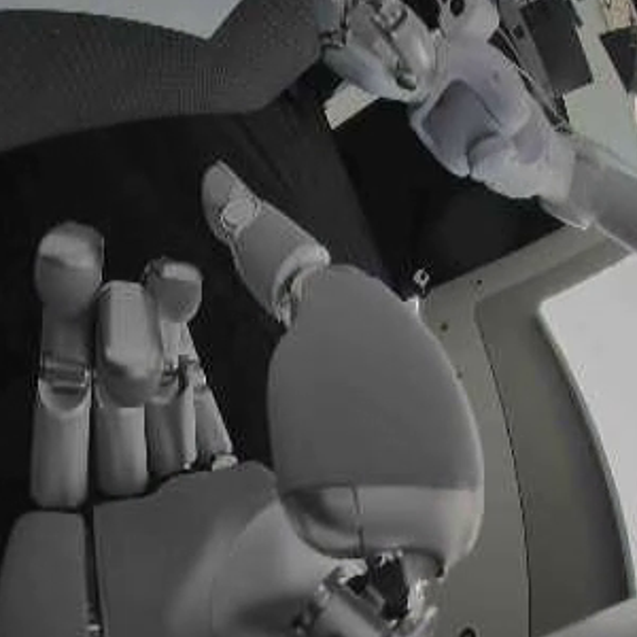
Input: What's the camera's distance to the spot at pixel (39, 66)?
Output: About 10.7 centimetres.
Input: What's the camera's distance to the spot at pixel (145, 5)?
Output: About 14.6 centimetres.
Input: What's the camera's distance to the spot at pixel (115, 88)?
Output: About 20.8 centimetres.
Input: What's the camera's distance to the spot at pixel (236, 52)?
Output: About 33.1 centimetres.
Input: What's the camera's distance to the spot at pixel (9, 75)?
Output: About 8.8 centimetres.
